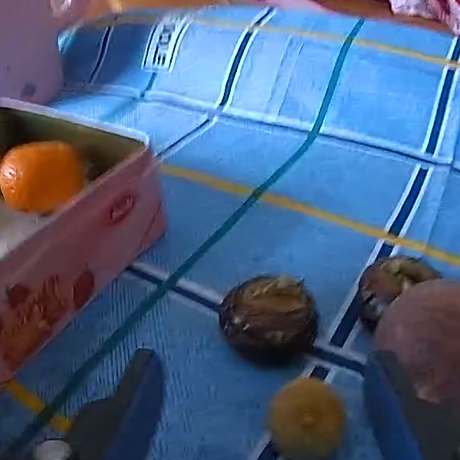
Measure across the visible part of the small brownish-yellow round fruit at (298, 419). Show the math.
Actual span ≈ 2.4 cm
Edges: (267, 419), (345, 419)
Span in the image = 345 − 267 = 78 px
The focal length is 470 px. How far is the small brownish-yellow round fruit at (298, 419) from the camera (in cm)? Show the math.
Distance = focal length × actual span / span in the image = 470 × 2.4 / 78 = 14.5 cm
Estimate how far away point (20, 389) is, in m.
0.159
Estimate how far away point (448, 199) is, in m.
0.254
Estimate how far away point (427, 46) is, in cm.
30.1
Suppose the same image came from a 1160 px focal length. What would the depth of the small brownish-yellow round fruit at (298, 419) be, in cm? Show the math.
Distance = focal length × actual span / span in the image = 1160 × 2.4 / 78 = 35.7 cm
